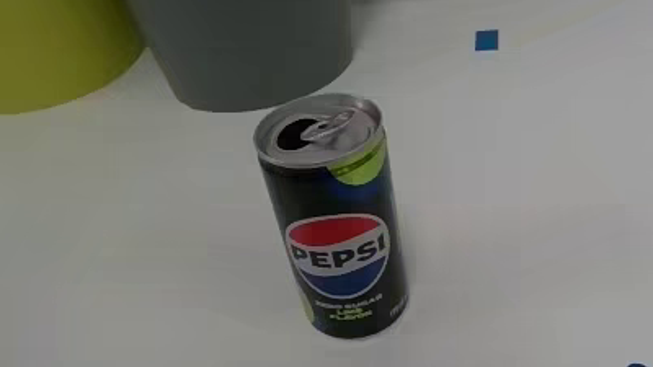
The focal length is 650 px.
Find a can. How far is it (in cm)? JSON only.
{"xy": [333, 216], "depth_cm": 25.1}
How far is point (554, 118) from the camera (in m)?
0.425
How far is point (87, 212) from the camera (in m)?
0.405
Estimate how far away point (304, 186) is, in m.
0.241
